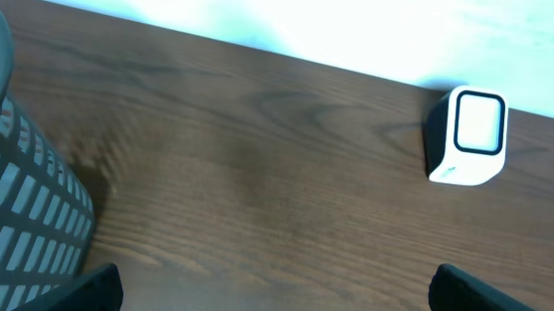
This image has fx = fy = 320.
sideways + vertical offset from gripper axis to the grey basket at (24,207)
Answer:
Shift 17.6 centimeters left and 5.2 centimeters down.
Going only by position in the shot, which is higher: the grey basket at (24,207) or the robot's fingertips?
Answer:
In the shot, the grey basket at (24,207) appears higher than the robot's fingertips.
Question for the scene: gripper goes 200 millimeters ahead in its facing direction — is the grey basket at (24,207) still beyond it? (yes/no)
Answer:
No.
